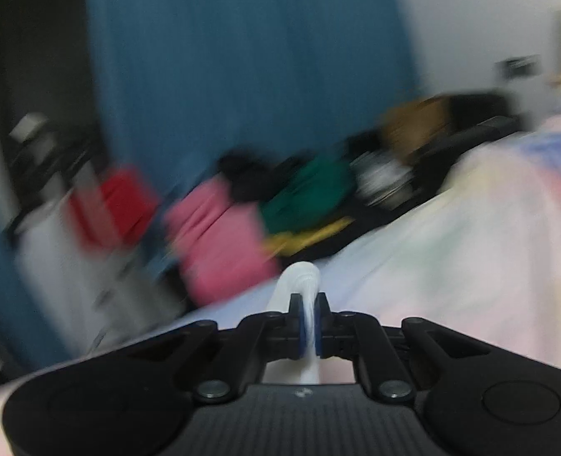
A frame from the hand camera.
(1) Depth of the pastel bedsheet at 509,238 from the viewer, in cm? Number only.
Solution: 31.7
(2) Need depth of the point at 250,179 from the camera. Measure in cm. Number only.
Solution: 108.0
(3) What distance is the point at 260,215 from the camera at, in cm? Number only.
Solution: 97.4
